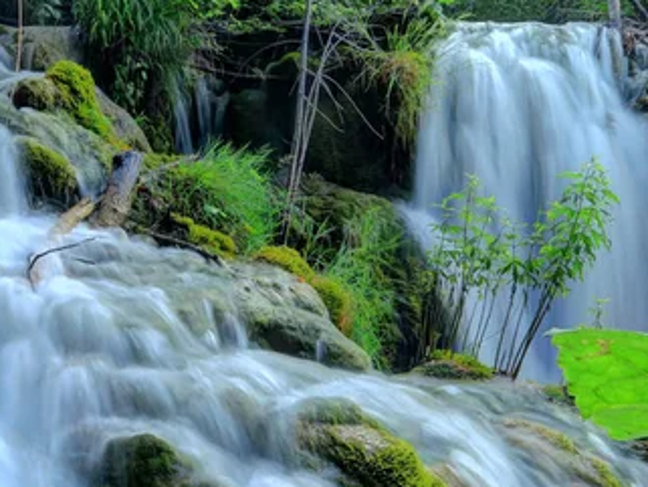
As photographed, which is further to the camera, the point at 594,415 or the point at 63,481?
the point at 63,481

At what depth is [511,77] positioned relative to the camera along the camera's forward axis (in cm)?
928

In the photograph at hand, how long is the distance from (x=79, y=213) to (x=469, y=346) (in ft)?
12.1

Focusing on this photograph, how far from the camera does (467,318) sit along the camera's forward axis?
7.75 meters

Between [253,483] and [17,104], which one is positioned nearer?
[253,483]

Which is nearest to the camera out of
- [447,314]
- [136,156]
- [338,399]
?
[338,399]

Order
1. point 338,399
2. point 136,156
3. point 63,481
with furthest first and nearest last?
point 136,156 → point 338,399 → point 63,481

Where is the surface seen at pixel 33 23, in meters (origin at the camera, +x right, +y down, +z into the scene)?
(-2.72, -2.06, 8.06)

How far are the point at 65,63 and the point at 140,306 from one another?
10.2ft

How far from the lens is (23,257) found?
4707 millimetres

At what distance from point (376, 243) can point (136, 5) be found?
2.96 meters

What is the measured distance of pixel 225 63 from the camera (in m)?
8.82

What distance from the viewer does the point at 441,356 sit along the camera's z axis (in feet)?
21.5

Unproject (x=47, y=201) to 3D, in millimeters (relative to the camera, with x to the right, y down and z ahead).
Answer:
(-1818, -283, 5622)

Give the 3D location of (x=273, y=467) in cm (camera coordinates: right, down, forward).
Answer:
(-21, 92, 354)

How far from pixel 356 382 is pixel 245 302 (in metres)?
0.84

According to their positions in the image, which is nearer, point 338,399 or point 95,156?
point 338,399

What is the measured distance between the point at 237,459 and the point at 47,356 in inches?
39.6

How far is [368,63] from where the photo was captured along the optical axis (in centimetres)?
839

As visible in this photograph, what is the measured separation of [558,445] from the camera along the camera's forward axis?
4.44m

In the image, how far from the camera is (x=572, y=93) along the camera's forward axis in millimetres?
9436

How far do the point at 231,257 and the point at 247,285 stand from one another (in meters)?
0.67

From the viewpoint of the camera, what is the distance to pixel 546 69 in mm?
9492
